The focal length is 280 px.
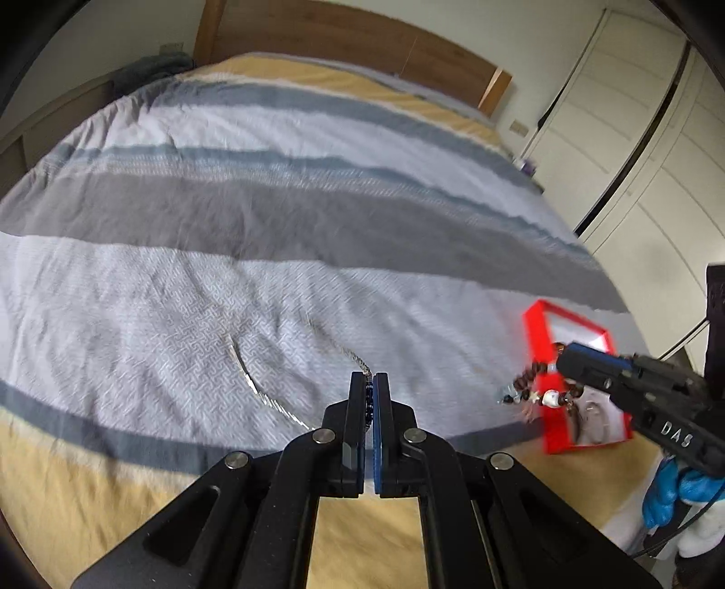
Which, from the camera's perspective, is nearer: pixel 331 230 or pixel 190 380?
pixel 190 380

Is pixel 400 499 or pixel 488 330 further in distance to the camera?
pixel 488 330

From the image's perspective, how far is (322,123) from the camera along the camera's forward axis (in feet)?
1.804

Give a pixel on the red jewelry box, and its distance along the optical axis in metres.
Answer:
[533, 335], 0.318 metres

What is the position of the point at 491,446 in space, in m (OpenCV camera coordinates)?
(0.110, 0.124, 0.212)

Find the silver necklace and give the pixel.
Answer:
(254, 385)

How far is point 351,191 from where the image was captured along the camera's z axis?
381 mm

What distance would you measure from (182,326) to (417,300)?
0.225m

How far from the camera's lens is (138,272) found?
0.196m

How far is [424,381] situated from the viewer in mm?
234

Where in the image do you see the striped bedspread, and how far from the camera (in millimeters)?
(271, 217), 300 millimeters

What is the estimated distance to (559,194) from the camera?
56.43 inches

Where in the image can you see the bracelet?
(535,394)

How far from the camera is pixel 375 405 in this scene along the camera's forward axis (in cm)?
9.8

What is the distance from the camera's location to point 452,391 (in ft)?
0.774

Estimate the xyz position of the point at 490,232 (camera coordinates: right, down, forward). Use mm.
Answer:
(221, -138, 461)

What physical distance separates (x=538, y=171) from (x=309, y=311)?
211.1cm

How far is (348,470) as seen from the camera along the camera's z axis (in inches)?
2.69

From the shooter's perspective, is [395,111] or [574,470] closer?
[574,470]

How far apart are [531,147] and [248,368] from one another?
7.580 ft

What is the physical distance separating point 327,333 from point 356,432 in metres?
0.155
